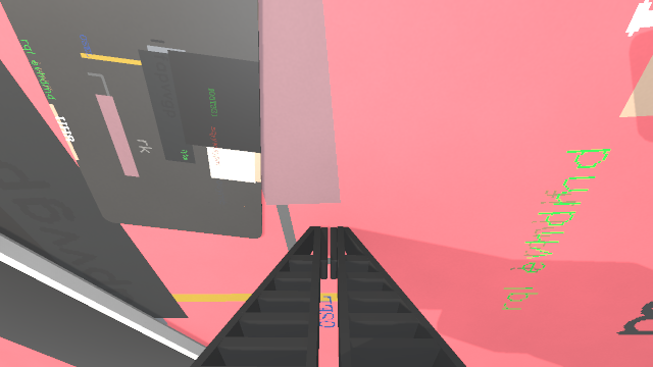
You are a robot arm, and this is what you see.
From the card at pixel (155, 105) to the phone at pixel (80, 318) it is 12.0 centimetres.
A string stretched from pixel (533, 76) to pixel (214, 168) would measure 8.4 centimetres.
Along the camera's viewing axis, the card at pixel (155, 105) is 8.1 centimetres out.
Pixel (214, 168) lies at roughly 9.3 centimetres from the camera.
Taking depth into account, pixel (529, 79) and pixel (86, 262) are 16.2 centimetres apart.
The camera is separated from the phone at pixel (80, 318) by 14.2 centimetres.
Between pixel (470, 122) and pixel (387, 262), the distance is 6.0 centimetres.
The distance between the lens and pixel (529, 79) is 7.3 centimetres.
